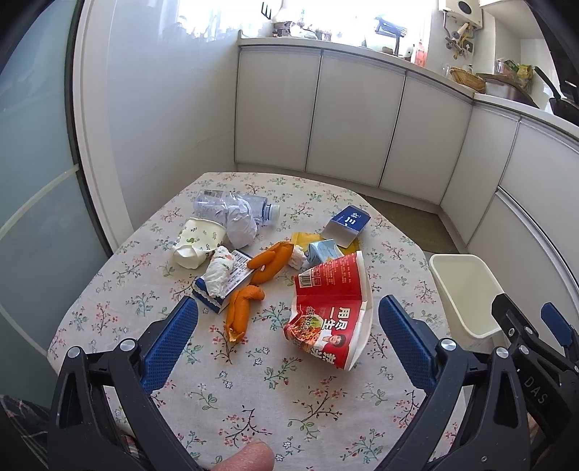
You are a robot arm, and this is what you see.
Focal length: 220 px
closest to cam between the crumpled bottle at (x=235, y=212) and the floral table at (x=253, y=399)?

The floral table

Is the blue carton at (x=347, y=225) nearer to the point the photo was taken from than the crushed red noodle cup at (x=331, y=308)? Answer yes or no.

No

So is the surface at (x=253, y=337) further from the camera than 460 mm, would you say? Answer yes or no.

No

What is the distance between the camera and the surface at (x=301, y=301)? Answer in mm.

278 mm

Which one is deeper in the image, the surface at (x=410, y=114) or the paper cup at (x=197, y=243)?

The surface at (x=410, y=114)

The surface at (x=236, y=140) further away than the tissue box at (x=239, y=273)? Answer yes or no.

Yes

